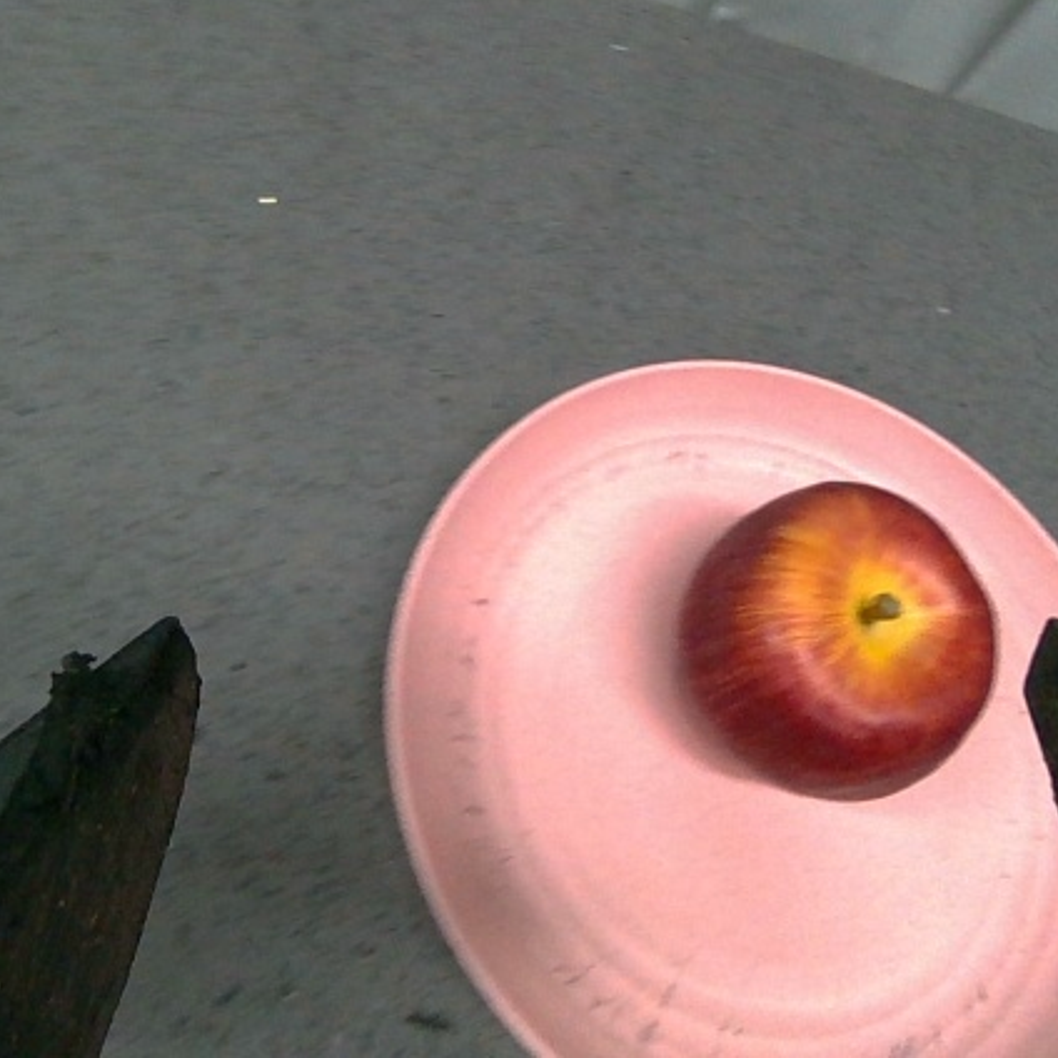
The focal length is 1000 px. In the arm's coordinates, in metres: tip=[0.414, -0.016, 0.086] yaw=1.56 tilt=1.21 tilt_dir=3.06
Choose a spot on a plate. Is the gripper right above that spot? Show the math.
Plate: pixel (635, 897)
Where the gripper would land: (400, 1015)
Error right in the image ≈ 0.060 m
Error up in the image ≈ 0.030 m
Image right, in the arm's axes = (cos(yaw), sin(yaw)) = (cos(1.56), sin(1.56)) = (0.011, 1.000)
Image up, in the arm's axes = (-sin(yaw), cos(yaw)) = (-1.000, 0.011)
Move = error right × image right + error up × image up = 0.060 × (0.011, 1.000) + 0.030 × (-1.000, 0.011) = (-0.029, 0.060) m
Goal = tip + move = (0.414, -0.016) + (-0.029, 0.060) = (0.385, 0.044) m
Length of the move = √((-0.029)² + 0.060²) = 0.067 m
Lined up (within 0.02 m)? 0.067 ≥ 0.02, so no
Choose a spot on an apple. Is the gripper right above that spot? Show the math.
Apple: pixel (839, 627)
Where the gripper would land: (400, 1015)
Error right in the image ≈ 0.090 m
Error up in the image ≈ 0.071 m
Image right, in the arm's axes = (cos(yaw), sin(yaw)) = (cos(1.56), sin(1.56)) = (0.011, 1.000)
Image up, in the arm's axes = (-sin(yaw), cos(yaw)) = (-1.000, 0.011)
Move = error right × image right + error up × image up = 0.090 × (0.011, 1.000) + 0.071 × (-1.000, 0.011) = (-0.070, 0.091) m
Goal = tip + move = (0.414, -0.016) + (-0.070, 0.091) = (0.344, 0.075) m
Length of the move = √((-0.070)² + 0.091²) = 0.115 m
Lined up (within 0.02 m)? 0.115 ≥ 0.02, so no
